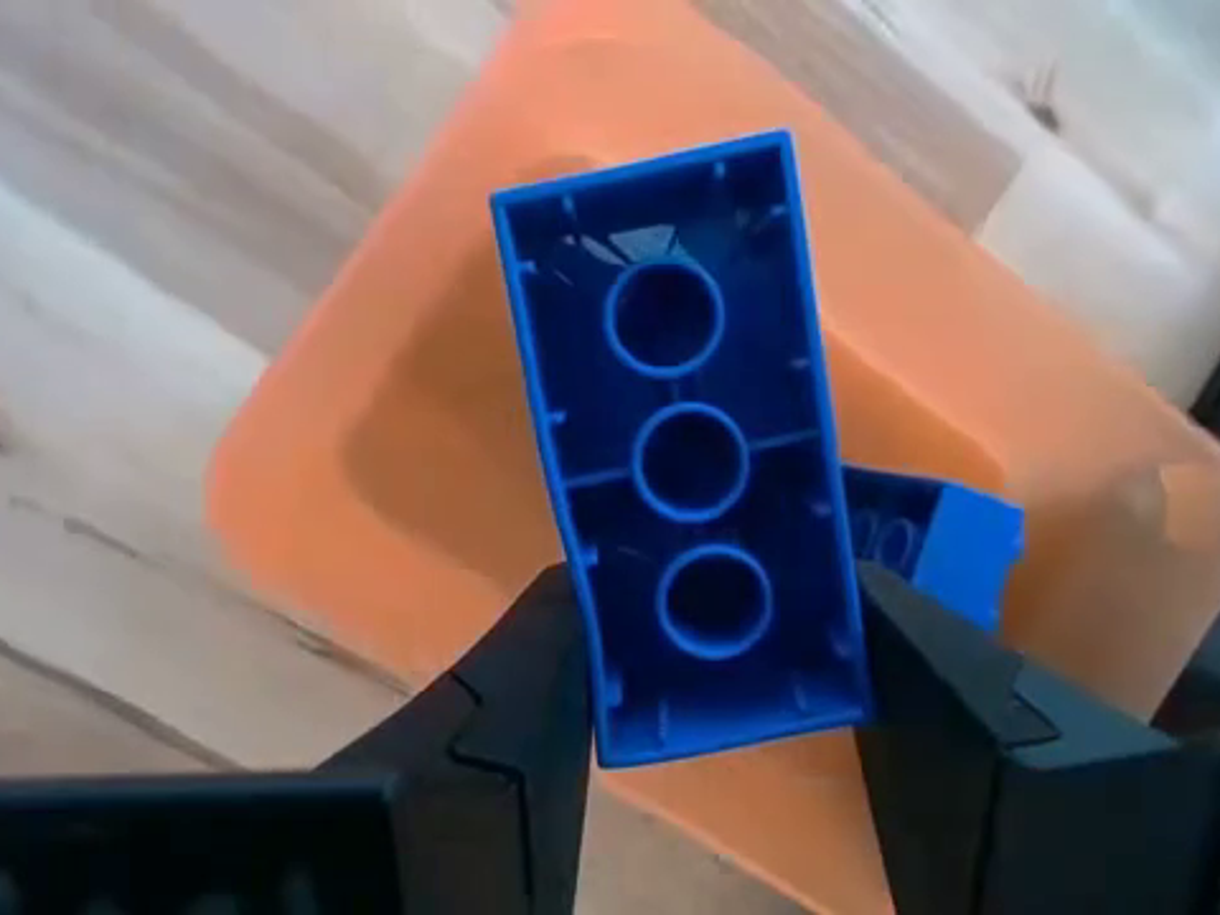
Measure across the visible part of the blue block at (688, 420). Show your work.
Actual size ≈ 6.1 cm
Opposite edges: (639, 163), (751, 740)
Size in pixels = √((751 − 639)² + (740 − 163)²) = 588 px
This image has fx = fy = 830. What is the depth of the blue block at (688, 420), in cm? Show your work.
Distance = focal length × actual size ÷ size in pixels = 830 × 6.1 ÷ 588 = 8.6 cm
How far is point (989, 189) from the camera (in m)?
0.241
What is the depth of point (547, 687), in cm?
7.3
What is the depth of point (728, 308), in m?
0.089
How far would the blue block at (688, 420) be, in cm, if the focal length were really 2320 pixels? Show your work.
Distance = focal length × actual size ÷ size in pixels = 2320 × 6.1 ÷ 588 = 24.1 cm
